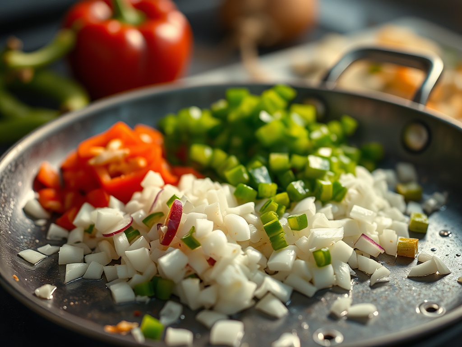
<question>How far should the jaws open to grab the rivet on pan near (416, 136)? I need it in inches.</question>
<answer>0.7 inches</answer>
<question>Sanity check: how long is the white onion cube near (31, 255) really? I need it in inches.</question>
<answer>0.5 inches</answer>
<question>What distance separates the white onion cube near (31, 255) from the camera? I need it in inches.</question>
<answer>12.6 inches</answer>
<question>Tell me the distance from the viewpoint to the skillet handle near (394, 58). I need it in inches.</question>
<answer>16.1 inches</answer>
